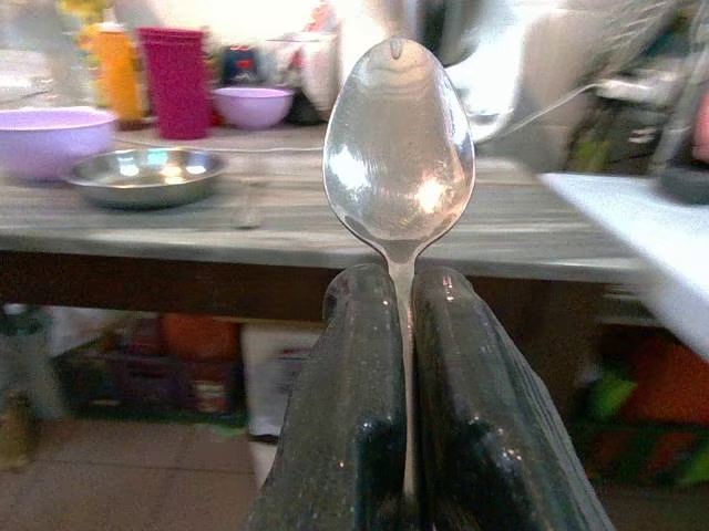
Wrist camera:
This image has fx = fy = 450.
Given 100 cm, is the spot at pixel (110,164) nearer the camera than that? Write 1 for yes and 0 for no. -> 1
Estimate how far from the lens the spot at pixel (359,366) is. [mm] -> 62 mm.
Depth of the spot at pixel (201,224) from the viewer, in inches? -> 16.2 in.
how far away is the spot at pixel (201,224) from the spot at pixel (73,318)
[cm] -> 80.3 cm.
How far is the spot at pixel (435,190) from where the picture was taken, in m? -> 0.118 m.
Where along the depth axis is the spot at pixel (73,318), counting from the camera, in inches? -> 40.0 in.
